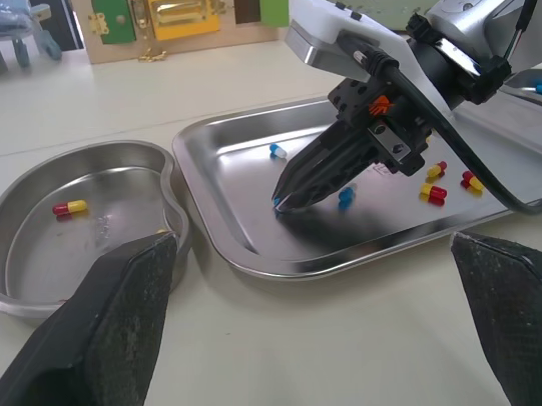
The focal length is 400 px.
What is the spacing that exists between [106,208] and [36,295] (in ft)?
0.255

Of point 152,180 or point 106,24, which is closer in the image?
point 152,180

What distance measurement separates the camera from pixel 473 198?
0.264 metres

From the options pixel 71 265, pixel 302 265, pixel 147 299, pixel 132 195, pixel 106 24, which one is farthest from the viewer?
pixel 106 24

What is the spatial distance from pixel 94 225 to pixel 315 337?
16.3 centimetres

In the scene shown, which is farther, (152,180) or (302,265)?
(152,180)

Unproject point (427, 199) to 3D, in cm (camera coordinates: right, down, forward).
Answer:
(10.7, -0.2, 26.6)

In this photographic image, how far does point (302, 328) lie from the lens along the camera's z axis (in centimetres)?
18.7

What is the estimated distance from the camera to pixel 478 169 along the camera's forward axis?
0.176 meters

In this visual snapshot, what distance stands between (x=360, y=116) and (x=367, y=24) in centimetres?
5.2

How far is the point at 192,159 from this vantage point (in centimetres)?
28.1

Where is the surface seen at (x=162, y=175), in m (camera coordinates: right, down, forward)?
(-0.071, -0.018, 0.260)

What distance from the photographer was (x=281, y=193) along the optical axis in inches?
10.07

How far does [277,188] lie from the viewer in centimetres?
26.4

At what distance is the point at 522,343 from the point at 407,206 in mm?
196

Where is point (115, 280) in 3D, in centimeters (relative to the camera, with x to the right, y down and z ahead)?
(-2.8, 1.4, 7.1)

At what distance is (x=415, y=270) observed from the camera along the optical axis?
0.214 m

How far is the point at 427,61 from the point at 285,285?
0.144 m

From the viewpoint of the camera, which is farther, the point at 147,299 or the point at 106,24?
the point at 106,24

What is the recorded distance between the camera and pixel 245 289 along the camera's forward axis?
20.8 cm

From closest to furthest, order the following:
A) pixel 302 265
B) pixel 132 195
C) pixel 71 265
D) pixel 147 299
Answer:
pixel 147 299 → pixel 302 265 → pixel 71 265 → pixel 132 195

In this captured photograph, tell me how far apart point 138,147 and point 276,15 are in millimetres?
414

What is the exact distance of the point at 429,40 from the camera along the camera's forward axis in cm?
21.3
